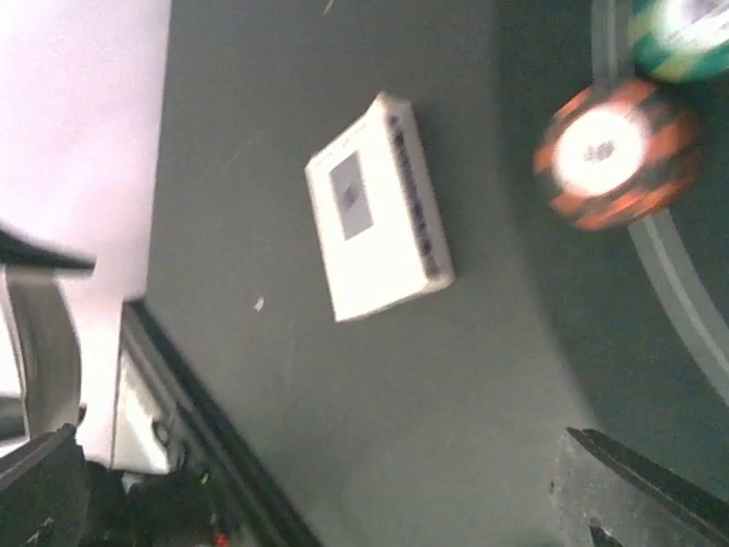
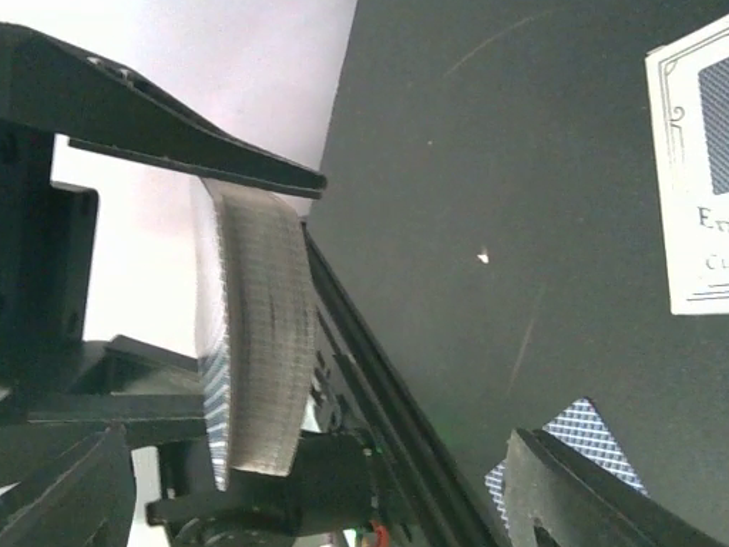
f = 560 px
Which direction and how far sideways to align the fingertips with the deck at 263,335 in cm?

That's 1.1 centimetres to the left.

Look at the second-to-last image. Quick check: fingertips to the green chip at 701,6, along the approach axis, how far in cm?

Roughly 9.9 centimetres ahead of the tips.

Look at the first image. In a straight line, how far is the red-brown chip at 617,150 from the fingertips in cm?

Distance is 13.4 centimetres.

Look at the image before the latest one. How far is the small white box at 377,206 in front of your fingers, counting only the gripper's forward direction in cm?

That'd be 17.6 centimetres.

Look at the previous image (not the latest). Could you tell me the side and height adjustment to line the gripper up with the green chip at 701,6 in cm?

Jog 10.5 centimetres to the right and 6.9 centimetres up.

